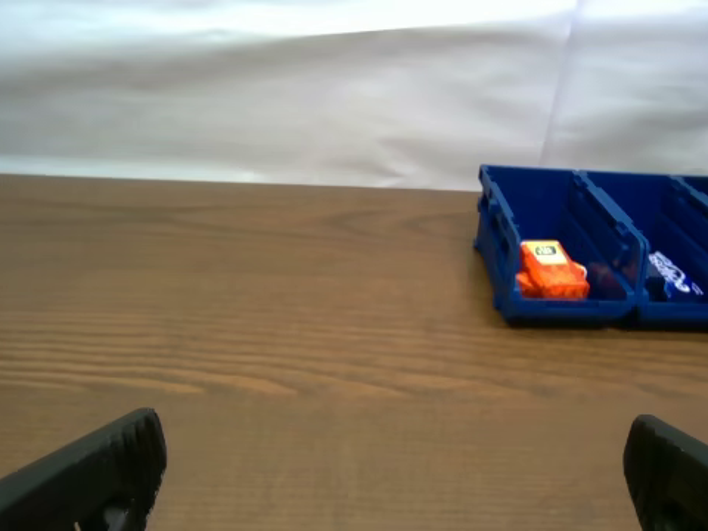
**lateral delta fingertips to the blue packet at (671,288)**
Right by 0.221 m.

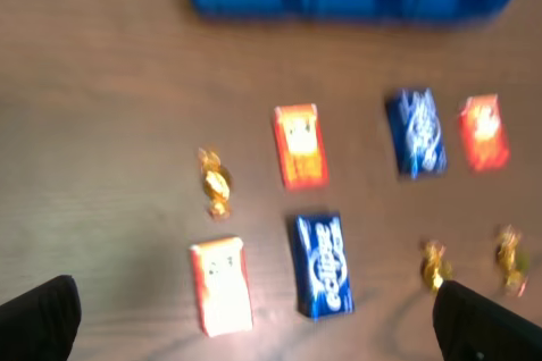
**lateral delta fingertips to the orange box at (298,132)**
Right by 0.029 m.

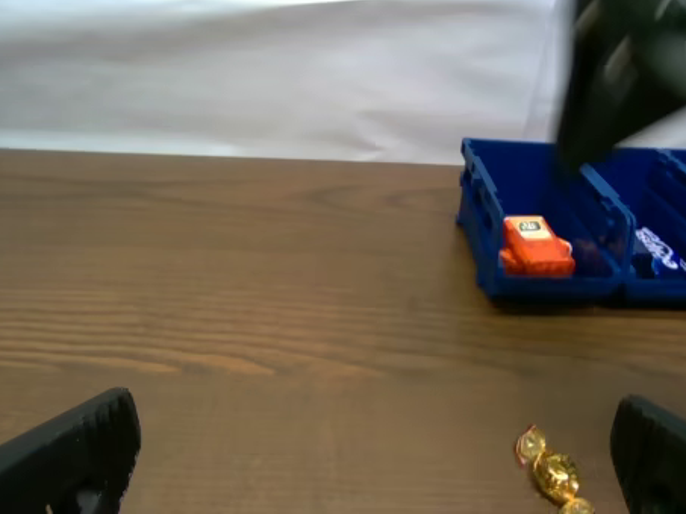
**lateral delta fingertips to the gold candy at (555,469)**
Right by 0.095 m.

